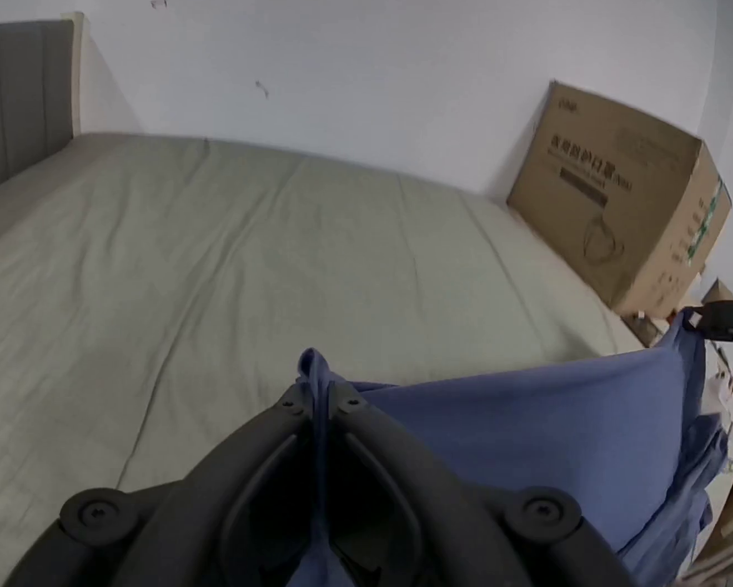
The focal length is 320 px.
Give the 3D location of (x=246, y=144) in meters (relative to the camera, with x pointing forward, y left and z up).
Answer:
(0.772, 0.330, 0.416)

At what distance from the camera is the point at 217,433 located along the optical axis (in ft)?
0.74

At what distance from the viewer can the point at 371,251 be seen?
1.697 ft

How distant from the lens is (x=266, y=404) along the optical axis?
0.862 ft

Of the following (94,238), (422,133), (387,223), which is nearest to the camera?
(94,238)

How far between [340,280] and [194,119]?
0.70 metres

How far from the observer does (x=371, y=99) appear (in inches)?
31.16

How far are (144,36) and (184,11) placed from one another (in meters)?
0.13

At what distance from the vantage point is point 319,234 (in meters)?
0.51

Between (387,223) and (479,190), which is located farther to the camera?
(479,190)

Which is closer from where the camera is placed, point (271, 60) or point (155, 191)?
point (155, 191)

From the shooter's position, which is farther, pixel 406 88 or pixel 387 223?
pixel 406 88

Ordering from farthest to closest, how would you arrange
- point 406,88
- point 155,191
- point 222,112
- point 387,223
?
point 406,88, point 222,112, point 387,223, point 155,191

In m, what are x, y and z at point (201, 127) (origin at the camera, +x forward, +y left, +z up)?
(0.727, 0.461, 0.472)

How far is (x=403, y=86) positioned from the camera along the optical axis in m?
0.78

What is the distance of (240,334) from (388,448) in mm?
270

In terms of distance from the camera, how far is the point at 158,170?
0.53 meters

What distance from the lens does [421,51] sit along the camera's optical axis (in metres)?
0.72

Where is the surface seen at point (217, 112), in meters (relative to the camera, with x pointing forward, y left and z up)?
(0.713, 0.406, 0.506)

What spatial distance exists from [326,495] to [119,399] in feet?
0.75

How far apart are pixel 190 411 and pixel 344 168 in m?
0.75

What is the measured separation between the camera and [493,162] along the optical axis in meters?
1.01

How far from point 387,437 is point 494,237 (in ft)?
2.52
